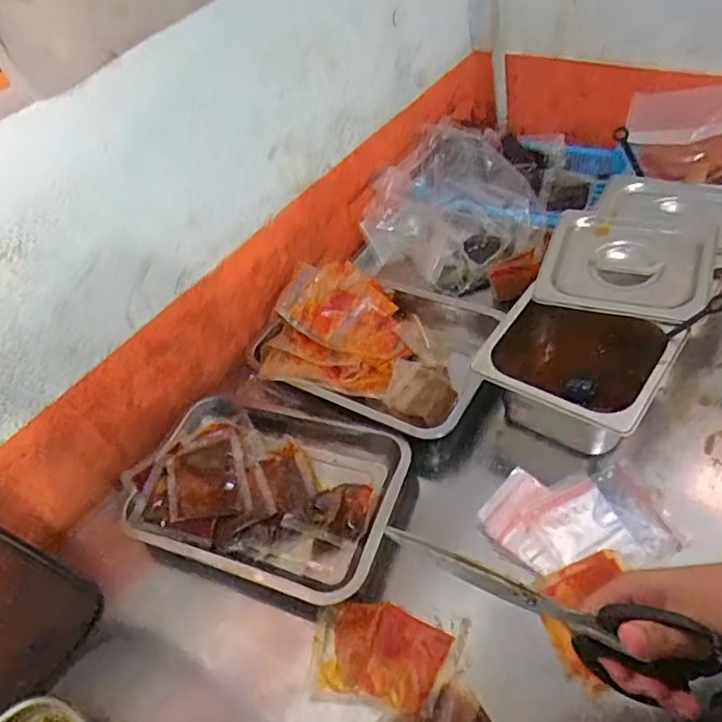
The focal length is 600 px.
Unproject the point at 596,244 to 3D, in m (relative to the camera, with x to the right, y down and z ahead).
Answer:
(0.277, -0.137, 0.707)

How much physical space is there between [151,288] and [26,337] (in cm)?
15.4

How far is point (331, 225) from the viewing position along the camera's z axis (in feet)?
2.964

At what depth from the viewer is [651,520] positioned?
1.946 ft

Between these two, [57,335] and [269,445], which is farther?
[269,445]

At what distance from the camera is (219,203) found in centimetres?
74.2

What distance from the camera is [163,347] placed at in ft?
2.435

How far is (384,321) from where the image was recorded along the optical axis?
80.6 centimetres

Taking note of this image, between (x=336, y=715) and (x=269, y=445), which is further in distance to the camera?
(x=269, y=445)

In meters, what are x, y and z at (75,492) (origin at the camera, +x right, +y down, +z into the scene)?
(-0.339, 0.156, 0.714)

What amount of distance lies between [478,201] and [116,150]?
19.58 inches

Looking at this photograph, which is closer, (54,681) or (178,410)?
(54,681)

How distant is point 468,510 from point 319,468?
0.189m

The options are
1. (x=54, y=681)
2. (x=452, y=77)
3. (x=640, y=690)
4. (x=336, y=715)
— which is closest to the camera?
(x=640, y=690)

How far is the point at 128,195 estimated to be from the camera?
0.646m

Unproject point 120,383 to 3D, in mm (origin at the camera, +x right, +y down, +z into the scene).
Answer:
(-284, 26, 710)

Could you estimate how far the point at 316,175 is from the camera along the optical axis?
0.889m

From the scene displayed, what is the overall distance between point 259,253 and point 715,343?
60.0 cm

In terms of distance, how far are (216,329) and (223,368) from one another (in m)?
0.067

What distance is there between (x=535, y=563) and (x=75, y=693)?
1.582ft

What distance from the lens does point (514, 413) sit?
673 millimetres

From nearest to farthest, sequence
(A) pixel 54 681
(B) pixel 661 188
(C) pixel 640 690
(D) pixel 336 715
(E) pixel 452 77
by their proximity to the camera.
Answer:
(C) pixel 640 690 < (D) pixel 336 715 < (A) pixel 54 681 < (B) pixel 661 188 < (E) pixel 452 77

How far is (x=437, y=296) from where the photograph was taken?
806 mm
